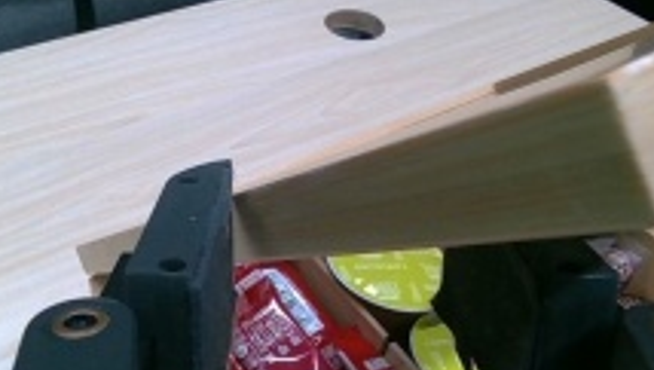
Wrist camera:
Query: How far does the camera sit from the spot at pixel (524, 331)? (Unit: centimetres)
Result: The camera is 8.0cm from the spot at pixel (524, 331).
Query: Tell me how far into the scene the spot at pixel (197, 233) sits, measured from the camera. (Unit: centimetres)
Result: I'd say 8.5cm.
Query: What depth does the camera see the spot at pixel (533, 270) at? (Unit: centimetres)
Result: It's 7.9cm away.
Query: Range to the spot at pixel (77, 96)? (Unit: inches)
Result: The camera is 17.2in from the spot at pixel (77, 96).
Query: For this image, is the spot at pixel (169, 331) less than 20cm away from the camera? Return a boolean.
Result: true
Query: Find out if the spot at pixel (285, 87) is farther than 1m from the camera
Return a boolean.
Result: false
